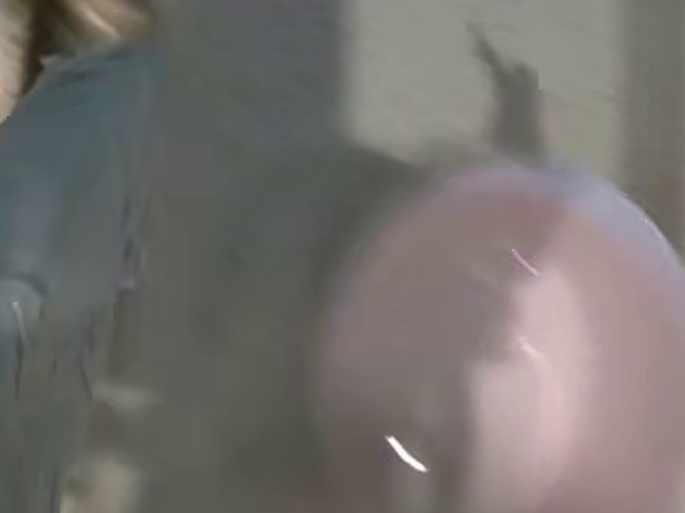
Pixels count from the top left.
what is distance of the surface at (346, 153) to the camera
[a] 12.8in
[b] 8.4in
a

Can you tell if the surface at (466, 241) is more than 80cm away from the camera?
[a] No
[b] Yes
a

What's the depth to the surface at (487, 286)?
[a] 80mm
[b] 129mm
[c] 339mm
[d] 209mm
c

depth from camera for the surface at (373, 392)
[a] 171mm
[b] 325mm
b

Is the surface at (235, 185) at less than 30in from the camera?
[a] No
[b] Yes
b

